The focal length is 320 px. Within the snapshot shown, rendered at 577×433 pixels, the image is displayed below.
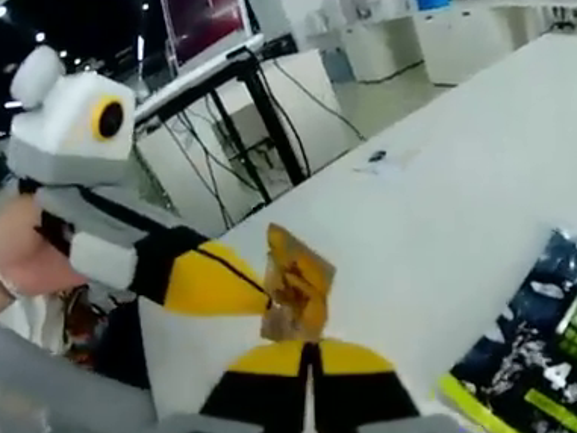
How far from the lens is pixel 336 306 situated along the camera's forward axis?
22.4 centimetres

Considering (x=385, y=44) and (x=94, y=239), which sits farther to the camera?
(x=385, y=44)

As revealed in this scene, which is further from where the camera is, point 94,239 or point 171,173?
point 171,173

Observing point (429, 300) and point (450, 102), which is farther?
point (450, 102)

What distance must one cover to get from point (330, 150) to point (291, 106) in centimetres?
42.8

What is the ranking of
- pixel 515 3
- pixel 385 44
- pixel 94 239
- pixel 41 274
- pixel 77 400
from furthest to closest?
pixel 385 44
pixel 515 3
pixel 77 400
pixel 41 274
pixel 94 239

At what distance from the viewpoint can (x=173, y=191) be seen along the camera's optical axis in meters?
1.692

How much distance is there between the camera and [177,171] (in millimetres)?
1661

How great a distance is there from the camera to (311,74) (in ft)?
6.118

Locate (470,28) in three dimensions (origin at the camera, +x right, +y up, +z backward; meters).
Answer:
(1.444, 1.501, -1.900)

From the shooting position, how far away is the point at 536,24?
6.518ft

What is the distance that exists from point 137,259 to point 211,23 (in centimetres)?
48.0

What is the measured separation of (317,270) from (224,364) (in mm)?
136

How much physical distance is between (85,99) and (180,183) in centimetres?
164.8

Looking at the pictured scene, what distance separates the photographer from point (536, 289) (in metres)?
0.150

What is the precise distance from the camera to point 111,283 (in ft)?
0.399

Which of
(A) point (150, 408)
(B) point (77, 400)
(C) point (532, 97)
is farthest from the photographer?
(C) point (532, 97)

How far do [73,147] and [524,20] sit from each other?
331.4 centimetres

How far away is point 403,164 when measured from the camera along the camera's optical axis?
1.120ft

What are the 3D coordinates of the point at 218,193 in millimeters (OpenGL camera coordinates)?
(-400, 133, -1792)

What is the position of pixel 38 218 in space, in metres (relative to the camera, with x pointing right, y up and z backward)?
(-0.127, -0.003, -0.124)

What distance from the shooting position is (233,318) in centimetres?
25.5

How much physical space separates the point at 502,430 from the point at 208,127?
1737 mm
